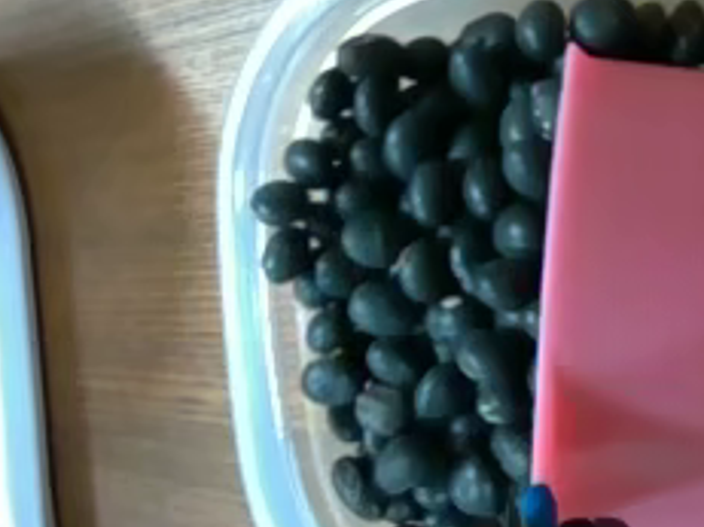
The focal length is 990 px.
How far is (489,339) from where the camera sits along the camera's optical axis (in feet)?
0.485

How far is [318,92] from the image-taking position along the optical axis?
156mm

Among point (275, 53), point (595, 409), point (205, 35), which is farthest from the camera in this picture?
point (205, 35)

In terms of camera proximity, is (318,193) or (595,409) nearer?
(595,409)

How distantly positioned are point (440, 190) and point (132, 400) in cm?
18.9

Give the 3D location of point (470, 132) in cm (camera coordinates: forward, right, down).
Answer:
(15.6, 1.9, -2.1)

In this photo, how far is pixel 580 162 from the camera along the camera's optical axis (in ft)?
0.397

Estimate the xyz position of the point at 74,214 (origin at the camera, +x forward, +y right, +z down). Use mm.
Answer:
(332, -84, -16)

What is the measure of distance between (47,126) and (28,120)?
1.1 centimetres

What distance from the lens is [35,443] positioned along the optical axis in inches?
13.24

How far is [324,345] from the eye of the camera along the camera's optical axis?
173 millimetres

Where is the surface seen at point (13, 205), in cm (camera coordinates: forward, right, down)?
(33.6, -10.3, -1.9)

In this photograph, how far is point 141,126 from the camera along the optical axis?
306 mm

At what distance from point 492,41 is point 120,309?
0.635 feet

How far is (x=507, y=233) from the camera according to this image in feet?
0.486

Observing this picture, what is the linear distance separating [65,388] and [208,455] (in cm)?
6.9

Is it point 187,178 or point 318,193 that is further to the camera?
point 187,178

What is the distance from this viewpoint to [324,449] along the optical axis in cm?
17.1

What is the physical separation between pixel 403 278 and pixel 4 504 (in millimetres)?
216

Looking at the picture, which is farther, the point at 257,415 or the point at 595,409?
the point at 257,415

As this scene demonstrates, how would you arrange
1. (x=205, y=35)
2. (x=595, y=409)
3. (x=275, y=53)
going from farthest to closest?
(x=205, y=35), (x=275, y=53), (x=595, y=409)

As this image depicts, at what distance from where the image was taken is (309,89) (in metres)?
0.159
